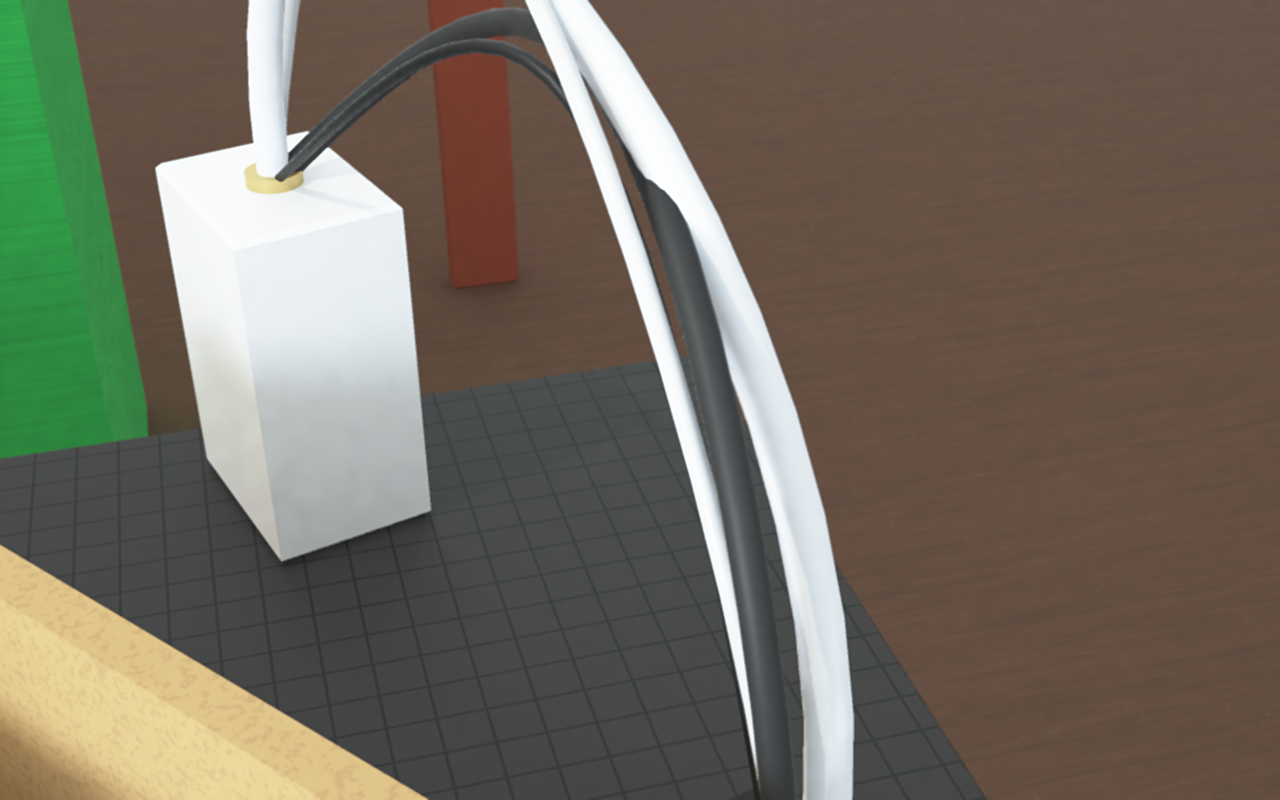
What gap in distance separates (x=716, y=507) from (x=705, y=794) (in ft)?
0.57

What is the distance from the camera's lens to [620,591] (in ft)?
1.94

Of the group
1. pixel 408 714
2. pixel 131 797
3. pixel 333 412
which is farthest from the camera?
pixel 333 412

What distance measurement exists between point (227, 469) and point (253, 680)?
0.378ft

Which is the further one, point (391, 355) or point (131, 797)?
point (391, 355)

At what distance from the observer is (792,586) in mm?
372

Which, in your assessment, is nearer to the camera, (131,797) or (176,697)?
(176,697)

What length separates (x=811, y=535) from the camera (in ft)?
1.21

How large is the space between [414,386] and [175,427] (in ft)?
5.69

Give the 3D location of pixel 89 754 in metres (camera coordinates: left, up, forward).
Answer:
(0.135, -0.087, 0.402)

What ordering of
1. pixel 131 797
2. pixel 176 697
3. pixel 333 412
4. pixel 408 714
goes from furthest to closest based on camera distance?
pixel 333 412 → pixel 408 714 → pixel 131 797 → pixel 176 697

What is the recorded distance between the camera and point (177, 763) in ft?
1.22

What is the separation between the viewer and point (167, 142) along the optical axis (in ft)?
10.30

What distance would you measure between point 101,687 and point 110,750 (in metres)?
0.02

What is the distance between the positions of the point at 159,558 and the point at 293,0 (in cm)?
21.1

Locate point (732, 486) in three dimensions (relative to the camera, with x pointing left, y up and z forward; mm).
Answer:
(-20, -18, 349)

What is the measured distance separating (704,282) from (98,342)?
1457 millimetres

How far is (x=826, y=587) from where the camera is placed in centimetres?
37.0

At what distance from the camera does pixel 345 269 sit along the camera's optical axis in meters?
0.57

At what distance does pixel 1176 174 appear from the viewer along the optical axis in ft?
9.65

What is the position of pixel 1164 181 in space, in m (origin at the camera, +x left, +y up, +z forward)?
(-0.930, 0.387, 2.917)

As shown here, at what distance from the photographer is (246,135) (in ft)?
10.38

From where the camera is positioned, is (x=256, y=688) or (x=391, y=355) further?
(x=391, y=355)
